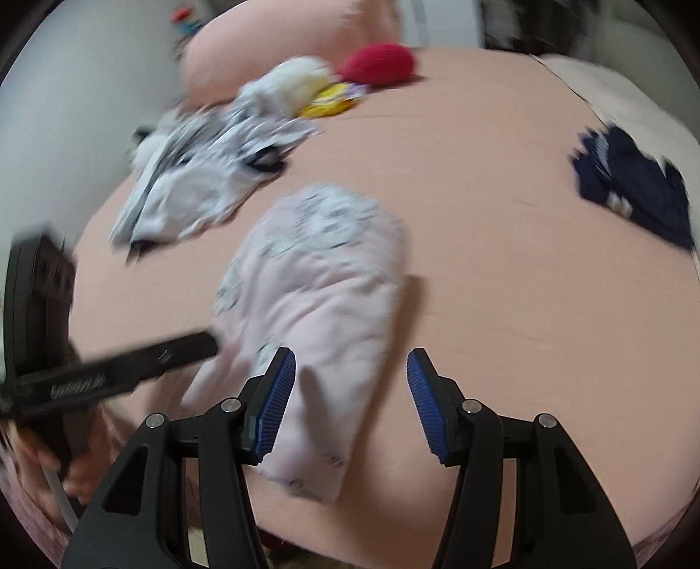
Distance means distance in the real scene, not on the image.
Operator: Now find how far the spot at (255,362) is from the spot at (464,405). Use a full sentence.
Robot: The distance of the spot at (464,405) from the spot at (255,362) is about 4.6 inches.
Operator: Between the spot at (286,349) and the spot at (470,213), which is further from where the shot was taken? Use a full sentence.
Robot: Of the pair the spot at (470,213) and the spot at (286,349), the one farther out is the spot at (470,213).
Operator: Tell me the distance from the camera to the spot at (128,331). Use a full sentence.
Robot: The spot at (128,331) sits 8.8 inches from the camera.
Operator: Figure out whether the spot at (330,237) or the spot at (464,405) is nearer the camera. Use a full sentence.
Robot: Of the spot at (464,405) and the spot at (330,237), the one in front from the camera's view is the spot at (464,405).
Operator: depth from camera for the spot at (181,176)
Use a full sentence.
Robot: The distance between the lens and the spot at (181,176) is 11.0 inches.
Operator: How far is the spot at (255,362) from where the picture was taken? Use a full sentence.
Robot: The z-distance from the camera to the spot at (255,362) is 5.8 inches.
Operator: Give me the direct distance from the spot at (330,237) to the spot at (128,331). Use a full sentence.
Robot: distance from the spot at (330,237) to the spot at (128,331) is roughly 10.0 inches
